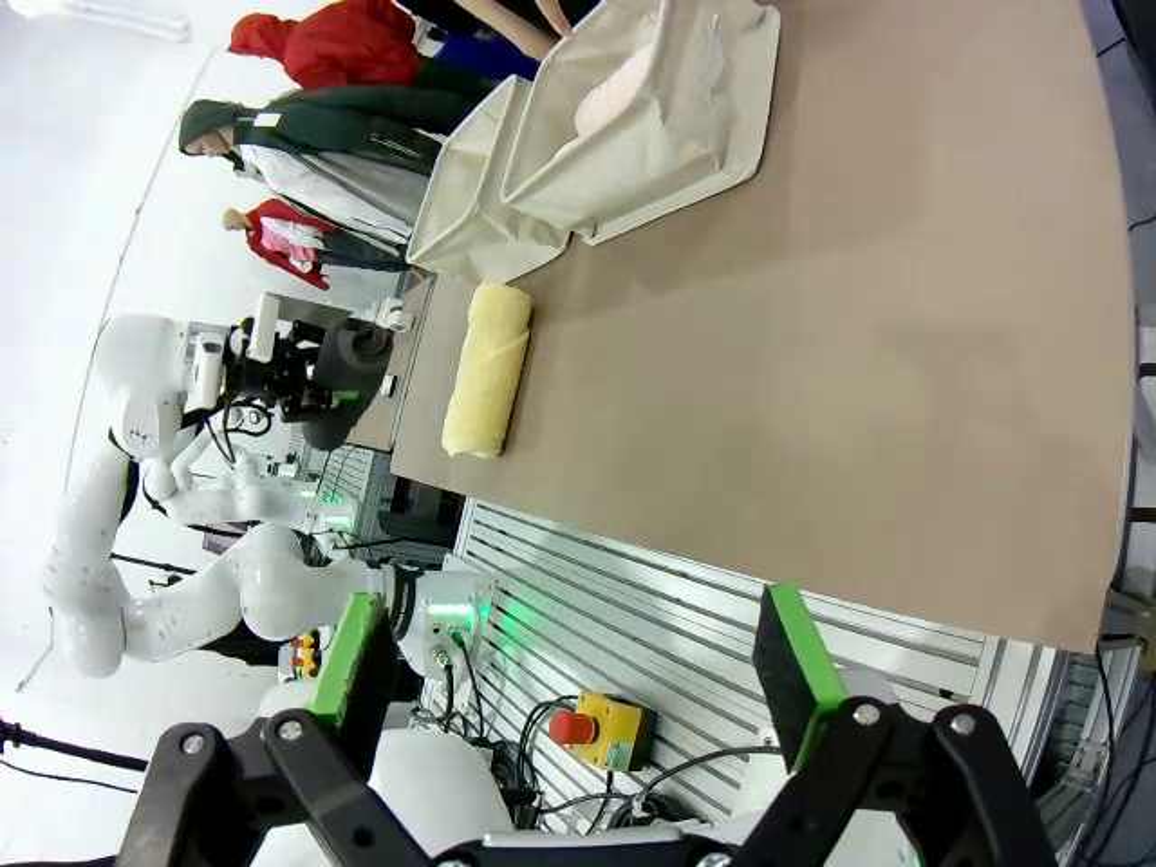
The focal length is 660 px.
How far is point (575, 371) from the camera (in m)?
0.702
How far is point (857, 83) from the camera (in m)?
0.429
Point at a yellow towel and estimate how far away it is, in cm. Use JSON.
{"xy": [479, 410], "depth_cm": 77.8}
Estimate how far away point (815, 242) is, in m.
0.443
